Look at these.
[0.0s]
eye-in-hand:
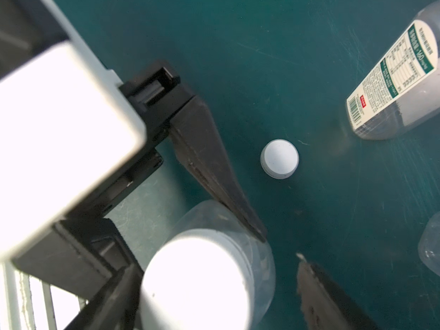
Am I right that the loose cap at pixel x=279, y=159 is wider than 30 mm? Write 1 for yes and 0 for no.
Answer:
1
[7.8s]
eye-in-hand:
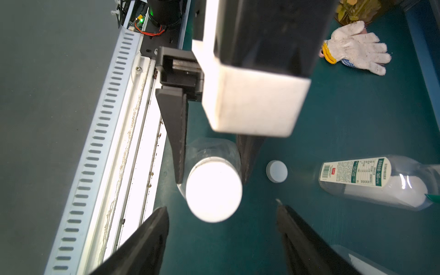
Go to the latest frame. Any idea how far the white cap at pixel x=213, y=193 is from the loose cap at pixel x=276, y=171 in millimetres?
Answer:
Approximately 237 mm.
